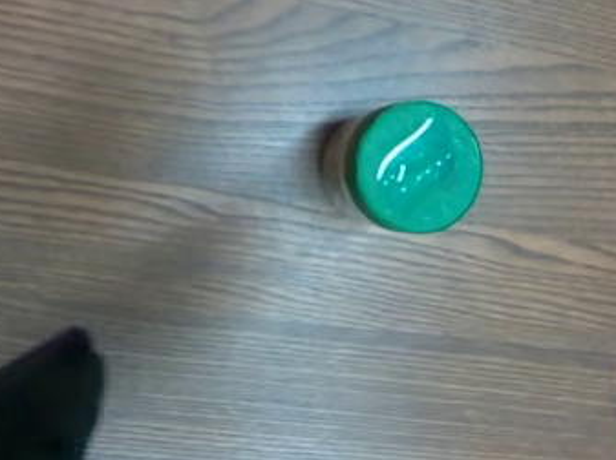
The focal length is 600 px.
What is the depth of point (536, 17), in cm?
39.8
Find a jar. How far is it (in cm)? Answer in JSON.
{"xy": [401, 159], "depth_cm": 28.4}
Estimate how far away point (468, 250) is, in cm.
38.2
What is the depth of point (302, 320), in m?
0.36
